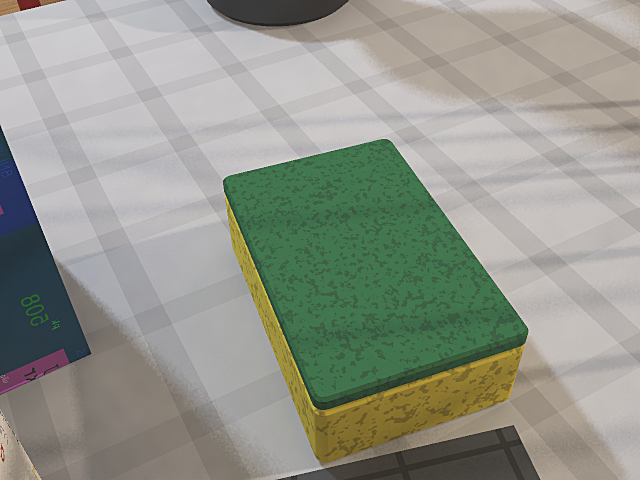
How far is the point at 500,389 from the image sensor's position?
0.230m

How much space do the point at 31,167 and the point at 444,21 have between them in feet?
0.805

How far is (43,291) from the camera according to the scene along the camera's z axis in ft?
0.746

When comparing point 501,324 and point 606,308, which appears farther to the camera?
point 606,308

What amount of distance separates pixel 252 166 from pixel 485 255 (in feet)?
0.372

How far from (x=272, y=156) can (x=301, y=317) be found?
13.3 cm

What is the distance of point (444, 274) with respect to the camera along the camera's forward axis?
0.231 meters

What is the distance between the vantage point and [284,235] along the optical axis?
246 mm

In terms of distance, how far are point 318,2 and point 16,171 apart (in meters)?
0.263

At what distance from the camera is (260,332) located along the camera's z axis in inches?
10.31

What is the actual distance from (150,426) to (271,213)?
8.2cm

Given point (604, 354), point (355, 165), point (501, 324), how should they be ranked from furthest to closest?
point (355, 165), point (604, 354), point (501, 324)

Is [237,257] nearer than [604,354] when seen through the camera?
No

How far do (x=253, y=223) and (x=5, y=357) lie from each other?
0.302 ft

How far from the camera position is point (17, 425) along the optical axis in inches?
9.31

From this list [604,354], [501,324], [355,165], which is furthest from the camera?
[355,165]

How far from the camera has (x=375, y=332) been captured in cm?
21.5

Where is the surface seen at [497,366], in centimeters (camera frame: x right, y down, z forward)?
(5.4, 3.8, 22.0)

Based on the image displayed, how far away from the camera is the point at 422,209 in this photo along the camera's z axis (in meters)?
0.254

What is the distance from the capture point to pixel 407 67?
1.279 ft

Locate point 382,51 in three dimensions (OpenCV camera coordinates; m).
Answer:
(0.035, -0.105, 0.402)

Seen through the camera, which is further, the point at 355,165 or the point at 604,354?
the point at 355,165

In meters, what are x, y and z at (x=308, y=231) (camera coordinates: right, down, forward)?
(-0.004, -0.003, 0.247)
